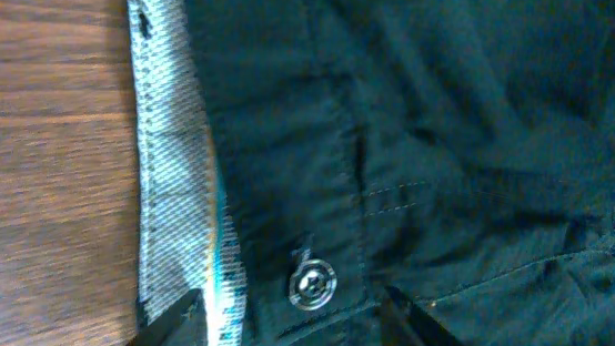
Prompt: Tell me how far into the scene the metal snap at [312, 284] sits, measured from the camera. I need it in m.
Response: Approx. 0.110 m

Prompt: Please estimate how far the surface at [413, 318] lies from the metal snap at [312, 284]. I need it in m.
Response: Approx. 0.042 m

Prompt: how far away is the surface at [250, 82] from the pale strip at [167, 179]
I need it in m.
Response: Approx. 0.035 m

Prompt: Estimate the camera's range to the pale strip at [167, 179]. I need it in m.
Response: Approx. 0.092 m

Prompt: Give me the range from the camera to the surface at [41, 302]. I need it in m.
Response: Approx. 0.088 m

